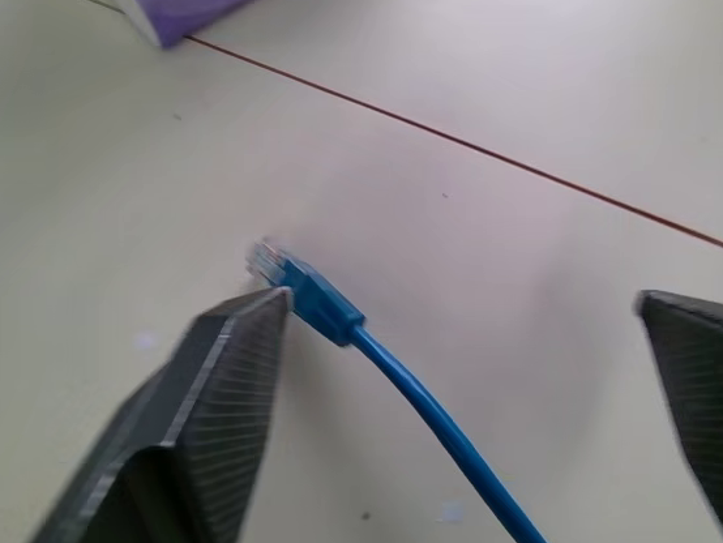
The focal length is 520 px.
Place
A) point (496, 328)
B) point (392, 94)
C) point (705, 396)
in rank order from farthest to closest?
1. point (392, 94)
2. point (496, 328)
3. point (705, 396)

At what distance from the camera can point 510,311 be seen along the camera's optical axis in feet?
0.434

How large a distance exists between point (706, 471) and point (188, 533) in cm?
7.5

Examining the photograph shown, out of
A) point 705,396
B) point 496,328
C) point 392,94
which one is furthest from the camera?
point 392,94

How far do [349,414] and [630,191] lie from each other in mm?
107

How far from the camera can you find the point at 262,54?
18.6cm

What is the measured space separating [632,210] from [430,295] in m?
0.068

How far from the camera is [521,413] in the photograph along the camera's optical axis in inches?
4.53

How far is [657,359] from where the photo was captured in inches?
3.64

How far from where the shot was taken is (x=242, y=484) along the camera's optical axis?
7.2 centimetres

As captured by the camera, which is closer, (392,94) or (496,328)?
(496,328)

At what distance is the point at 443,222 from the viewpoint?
0.484 feet

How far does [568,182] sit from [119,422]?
138 millimetres

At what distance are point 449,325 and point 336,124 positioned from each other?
7.8 centimetres

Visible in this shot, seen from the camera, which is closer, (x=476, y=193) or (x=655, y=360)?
(x=655, y=360)

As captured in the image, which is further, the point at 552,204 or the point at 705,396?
the point at 552,204

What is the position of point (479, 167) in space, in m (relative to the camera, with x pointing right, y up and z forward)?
(0.036, 0.032, 0.157)

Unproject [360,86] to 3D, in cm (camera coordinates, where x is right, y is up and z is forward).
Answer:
(0.0, 6.3, 17.5)

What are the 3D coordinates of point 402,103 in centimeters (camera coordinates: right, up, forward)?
(1.4, 5.6, 17.1)

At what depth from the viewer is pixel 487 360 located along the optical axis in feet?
0.407

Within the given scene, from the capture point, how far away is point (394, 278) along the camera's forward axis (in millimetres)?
138

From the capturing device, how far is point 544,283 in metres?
0.136

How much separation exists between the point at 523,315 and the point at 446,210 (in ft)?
0.125
